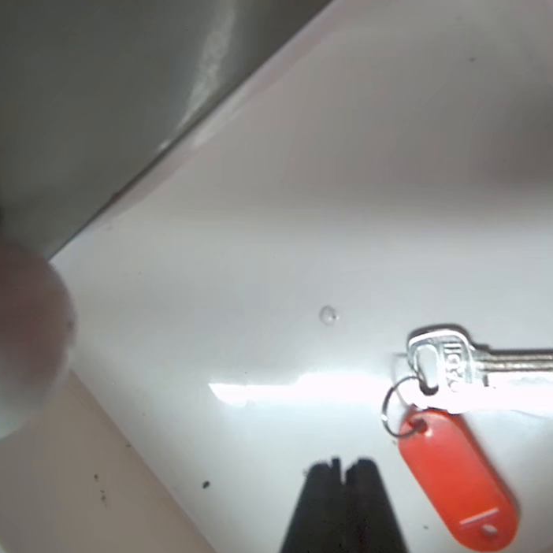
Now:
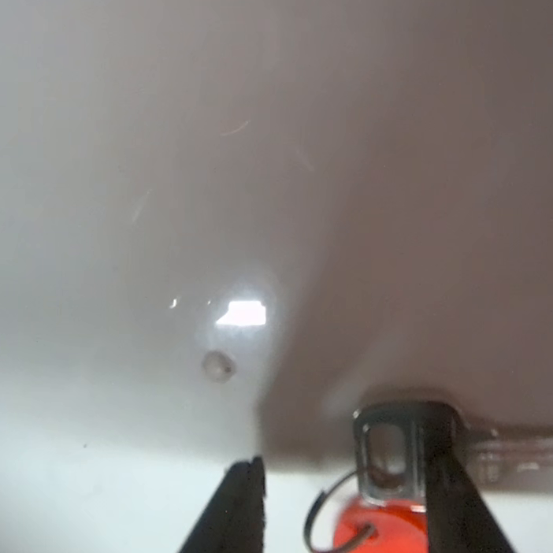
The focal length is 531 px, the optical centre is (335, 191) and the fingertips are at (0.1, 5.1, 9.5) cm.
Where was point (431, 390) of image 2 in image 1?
[451, 328]
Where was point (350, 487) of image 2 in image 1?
[407, 387]
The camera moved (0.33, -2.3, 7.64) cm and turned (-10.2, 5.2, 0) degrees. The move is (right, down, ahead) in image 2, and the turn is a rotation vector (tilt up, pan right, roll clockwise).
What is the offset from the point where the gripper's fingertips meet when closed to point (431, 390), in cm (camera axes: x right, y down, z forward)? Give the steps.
Same point in image 1: (451, 328)
Lens distortion: small
With the camera's turn undone = (451, 328) rotated by (10.2, -5.2, 0) degrees = (399, 229)
Parallax in y = 229 - 390 = -161 px
Pixels from centre = 229 - 191 = 38 px
Depth = (focal length * move down - pixels from centre * move ahead) / parallax = (531 * (-2.3) - 38 * 7.64) / (-161) = (-1221.3 - 290.32) / (-161) = -1511.62 / (-161) = 9.4 cm
Right of the camera ≈ 1.7 cm
Down from the camera ≈ 3.3 cm
Offset = (right, down, depth) - fingertips = (1.7, 3.3, 9.4) - (0.1, 5.1, 9.5) = (1.6, -1.8, -0.1) cm
Between the fingers? maybe
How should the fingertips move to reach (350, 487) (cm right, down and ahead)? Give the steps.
Same point in image 1: (407, 387)
Lens distortion: small
With the camera's turn undone = (407, 387) rotated by (10.2, -5.2, 0) degrees = (356, 284)
Parallax in y = 284 - 487 = -203 px
Pixels from centre = 284 - 191 = 93 px
Depth = (focal length * move down - pixels from centre * move ahead) / parallax = (531 * (-2.3) - 93 * 7.64) / (-203) = (-1221.3 - 710.52) / (-203) = -1931.82 / (-203) = 9.5 cm
Right of the camera ≈ 0.3 cm
Down from the camera ≈ 4.9 cm
Offset = (right, down, depth) - fingertips = (0.3, 4.9, 9.5) - (0.1, 5.1, 9.5) = (0.2, -0.2, 0.0) cm
Between the fingers? yes
